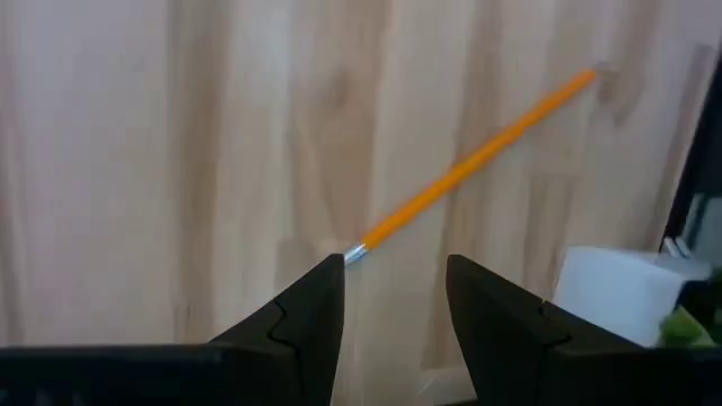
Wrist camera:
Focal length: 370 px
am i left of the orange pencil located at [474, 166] yes
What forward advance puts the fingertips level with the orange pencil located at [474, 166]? 8.9 cm
